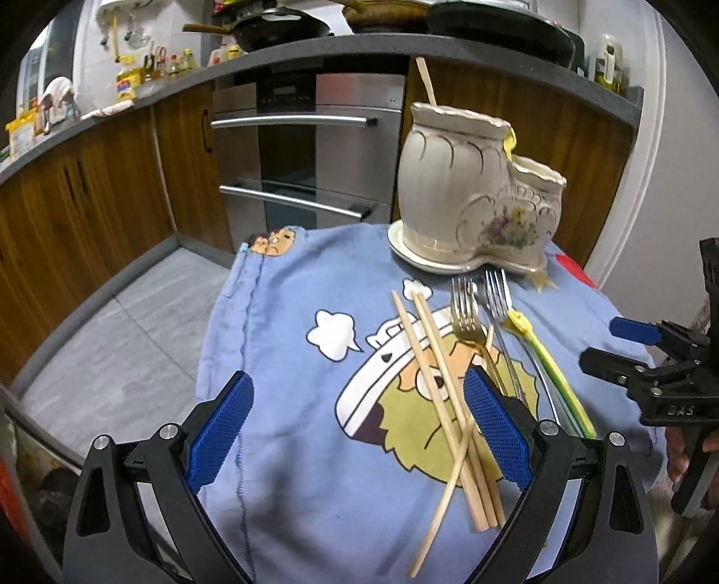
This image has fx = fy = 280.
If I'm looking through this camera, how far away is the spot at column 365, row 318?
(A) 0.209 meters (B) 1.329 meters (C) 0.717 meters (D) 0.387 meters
(A) 0.209 meters
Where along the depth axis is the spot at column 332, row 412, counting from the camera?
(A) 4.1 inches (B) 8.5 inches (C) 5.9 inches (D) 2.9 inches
(C) 5.9 inches
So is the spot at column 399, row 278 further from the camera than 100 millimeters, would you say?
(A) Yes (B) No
(A) Yes
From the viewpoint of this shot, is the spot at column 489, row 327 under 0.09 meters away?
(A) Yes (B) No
(B) No
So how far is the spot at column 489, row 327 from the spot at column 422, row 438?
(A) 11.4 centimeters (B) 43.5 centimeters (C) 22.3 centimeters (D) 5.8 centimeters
(A) 11.4 centimeters
